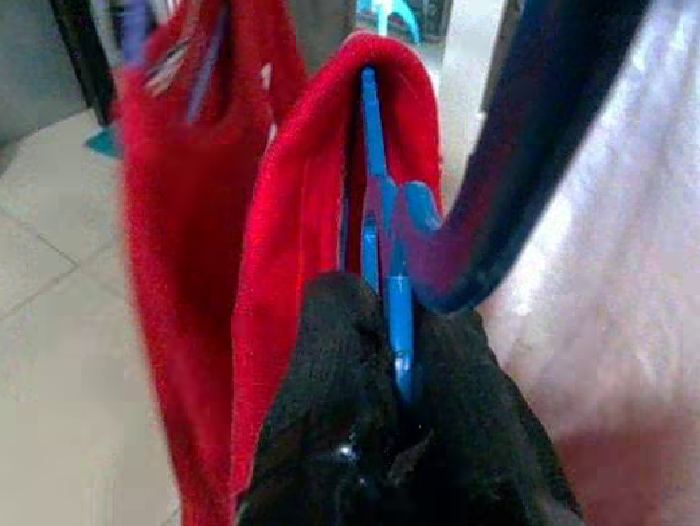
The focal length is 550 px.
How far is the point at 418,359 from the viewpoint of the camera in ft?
0.233

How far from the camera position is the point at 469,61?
2.104 feet

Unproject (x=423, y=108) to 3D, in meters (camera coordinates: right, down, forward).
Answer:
(0.020, -0.041, 0.144)

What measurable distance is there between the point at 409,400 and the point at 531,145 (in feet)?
0.119

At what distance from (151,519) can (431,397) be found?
85.9 centimetres

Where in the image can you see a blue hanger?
(380, 238)

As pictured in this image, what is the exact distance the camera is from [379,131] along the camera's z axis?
12.8 cm

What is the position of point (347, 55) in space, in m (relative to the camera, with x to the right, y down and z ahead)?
(-0.001, -0.051, 0.133)

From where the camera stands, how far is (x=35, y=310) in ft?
3.347

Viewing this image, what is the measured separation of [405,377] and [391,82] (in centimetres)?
9.3

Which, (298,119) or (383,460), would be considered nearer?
(383,460)

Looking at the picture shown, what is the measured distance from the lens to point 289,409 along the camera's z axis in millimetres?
64

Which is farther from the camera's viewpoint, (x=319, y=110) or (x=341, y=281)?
(x=319, y=110)

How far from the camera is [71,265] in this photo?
42.94 inches

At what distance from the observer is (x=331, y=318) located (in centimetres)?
7.4

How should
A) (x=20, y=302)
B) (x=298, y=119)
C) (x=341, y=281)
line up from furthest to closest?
(x=20, y=302)
(x=298, y=119)
(x=341, y=281)

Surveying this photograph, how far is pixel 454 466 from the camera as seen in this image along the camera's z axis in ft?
0.195

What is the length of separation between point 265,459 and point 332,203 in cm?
9.0
